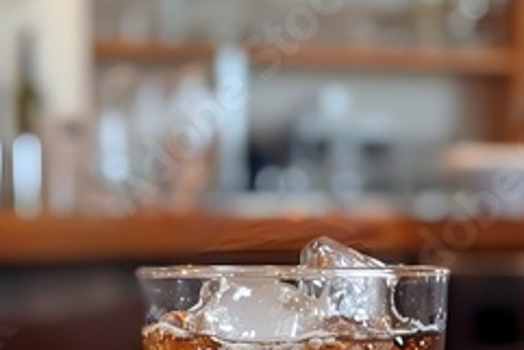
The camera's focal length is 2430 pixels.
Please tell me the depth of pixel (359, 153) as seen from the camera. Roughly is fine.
The estimated depth of pixel (359, 153) from the camera is 534 cm.
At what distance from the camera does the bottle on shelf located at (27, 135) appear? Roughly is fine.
The distance between the lens and the bottle on shelf located at (27, 135) is 393 cm.
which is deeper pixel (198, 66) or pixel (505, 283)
Out of pixel (198, 66) and pixel (505, 283), the one further from the camera is pixel (198, 66).
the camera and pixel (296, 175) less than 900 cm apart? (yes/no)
Yes.
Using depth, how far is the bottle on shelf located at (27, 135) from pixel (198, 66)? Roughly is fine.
Going straight from the bottle on shelf located at (27, 135) to pixel (198, 66) covers 121 cm.
